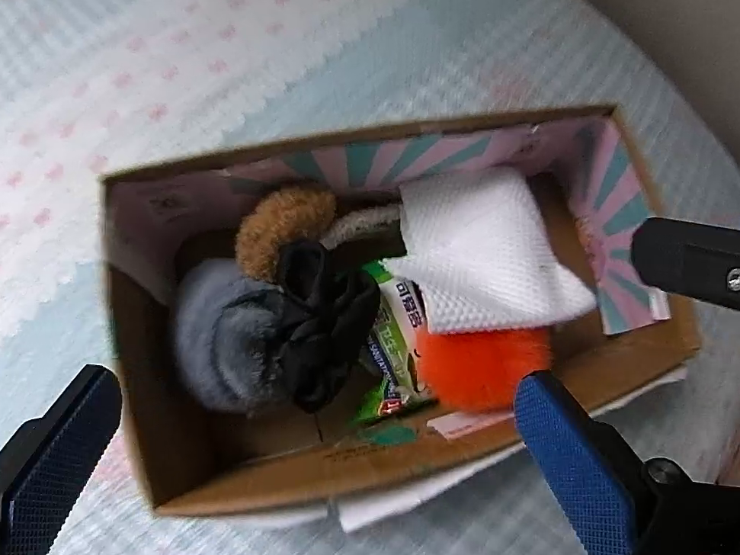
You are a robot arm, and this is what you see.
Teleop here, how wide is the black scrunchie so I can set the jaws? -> About 0.047 m.
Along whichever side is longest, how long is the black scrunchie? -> About 0.080 m.
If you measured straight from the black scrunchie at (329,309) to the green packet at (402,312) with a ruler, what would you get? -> About 0.047 m.
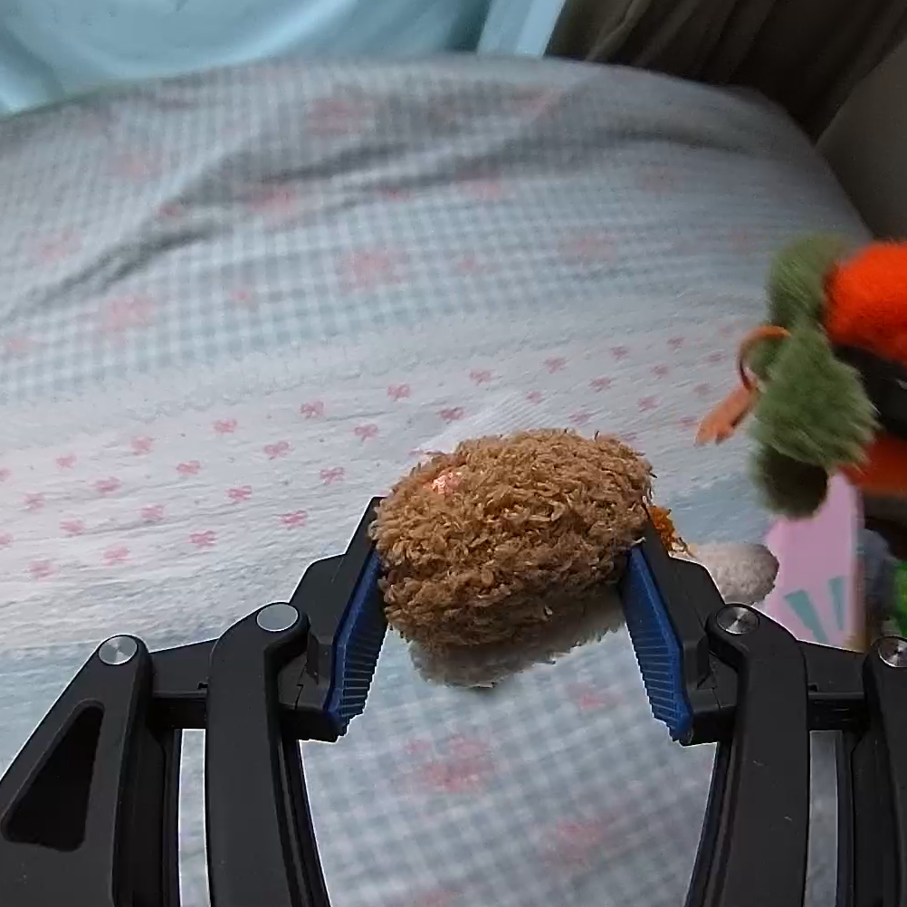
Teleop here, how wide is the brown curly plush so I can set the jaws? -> About 0.051 m.
